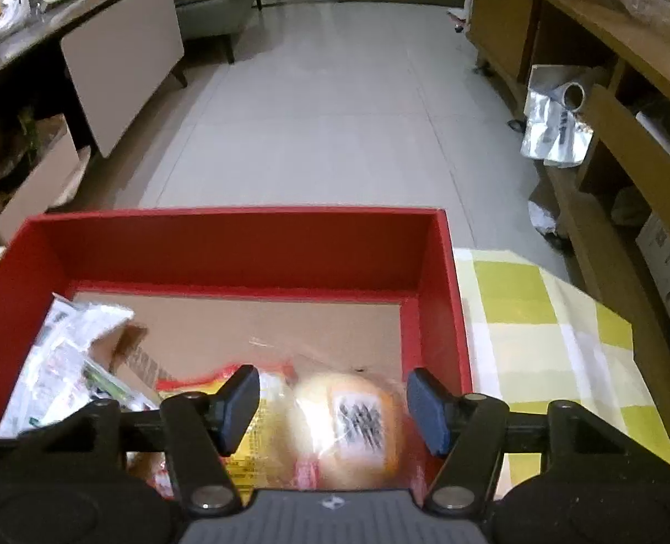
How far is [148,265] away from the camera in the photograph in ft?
0.855

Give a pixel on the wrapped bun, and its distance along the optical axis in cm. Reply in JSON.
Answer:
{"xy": [356, 426], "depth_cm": 16.2}

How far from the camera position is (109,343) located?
230 mm

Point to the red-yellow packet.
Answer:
[268, 426]

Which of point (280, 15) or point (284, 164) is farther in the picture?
point (280, 15)

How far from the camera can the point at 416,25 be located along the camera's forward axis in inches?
62.06

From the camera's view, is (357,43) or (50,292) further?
(357,43)

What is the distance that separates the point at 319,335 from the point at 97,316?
0.145m

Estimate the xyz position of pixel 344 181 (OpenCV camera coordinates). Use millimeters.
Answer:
(18, -179, 800)

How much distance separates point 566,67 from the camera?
66.7 centimetres

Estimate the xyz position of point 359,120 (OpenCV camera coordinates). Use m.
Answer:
(0.060, -0.370, 0.959)

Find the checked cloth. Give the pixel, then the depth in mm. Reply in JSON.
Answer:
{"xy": [549, 338], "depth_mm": 242}

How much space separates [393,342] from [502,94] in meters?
1.117

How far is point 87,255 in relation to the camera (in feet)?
0.841

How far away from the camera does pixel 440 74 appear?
116.4cm

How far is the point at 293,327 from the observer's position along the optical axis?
253 mm

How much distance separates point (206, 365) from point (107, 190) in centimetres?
76.9

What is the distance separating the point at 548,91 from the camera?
0.660 meters

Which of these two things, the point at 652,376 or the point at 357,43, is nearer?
the point at 652,376

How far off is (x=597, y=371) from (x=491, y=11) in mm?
1062
